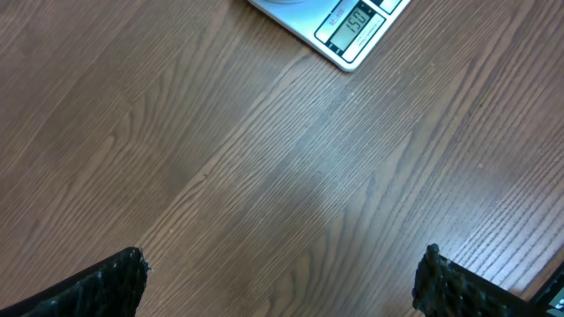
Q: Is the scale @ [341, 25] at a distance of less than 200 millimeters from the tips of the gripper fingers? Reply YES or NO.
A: NO
